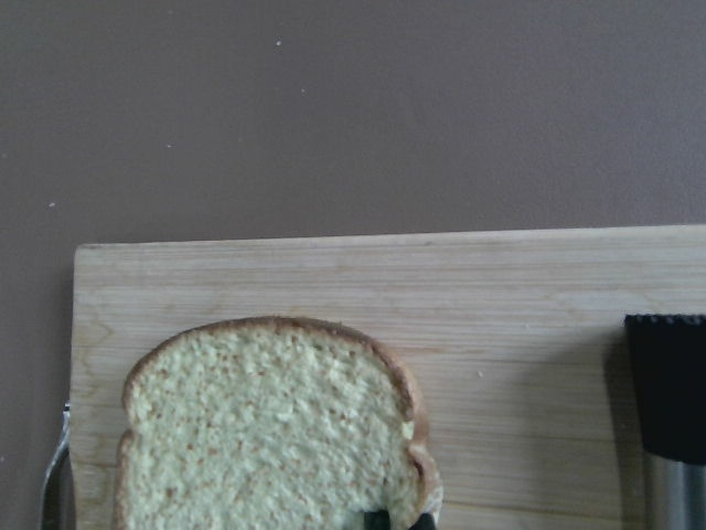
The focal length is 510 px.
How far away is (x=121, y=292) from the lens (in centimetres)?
19.1

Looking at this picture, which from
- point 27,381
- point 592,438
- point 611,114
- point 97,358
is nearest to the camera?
point 592,438

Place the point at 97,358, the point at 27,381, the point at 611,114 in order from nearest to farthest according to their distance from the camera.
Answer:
the point at 611,114 → the point at 97,358 → the point at 27,381

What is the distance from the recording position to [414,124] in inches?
7.37

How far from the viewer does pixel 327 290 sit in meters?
0.171

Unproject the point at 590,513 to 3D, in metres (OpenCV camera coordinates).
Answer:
(0.067, 0.071, 0.145)

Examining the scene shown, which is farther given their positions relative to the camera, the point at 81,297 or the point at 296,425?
the point at 81,297

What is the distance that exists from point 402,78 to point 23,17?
0.187 metres

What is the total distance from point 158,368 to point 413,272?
8.7cm

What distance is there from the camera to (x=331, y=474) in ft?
0.480

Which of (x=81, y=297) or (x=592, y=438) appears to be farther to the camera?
(x=81, y=297)

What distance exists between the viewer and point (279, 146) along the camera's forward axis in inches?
7.88

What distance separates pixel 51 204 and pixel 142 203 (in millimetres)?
48

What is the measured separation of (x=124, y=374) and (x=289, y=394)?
75 mm

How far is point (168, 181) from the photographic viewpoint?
211mm

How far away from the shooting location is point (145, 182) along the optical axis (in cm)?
21.4

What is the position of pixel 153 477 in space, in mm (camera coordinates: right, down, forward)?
(-63, 68, 161)

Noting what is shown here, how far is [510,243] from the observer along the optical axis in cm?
15.8

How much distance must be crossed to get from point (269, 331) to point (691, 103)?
6.05 inches

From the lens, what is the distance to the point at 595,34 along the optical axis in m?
0.174

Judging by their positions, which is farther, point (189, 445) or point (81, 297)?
point (81, 297)

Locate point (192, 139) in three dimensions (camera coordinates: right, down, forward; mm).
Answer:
(-67, -51, 210)

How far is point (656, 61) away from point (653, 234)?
6.4 centimetres
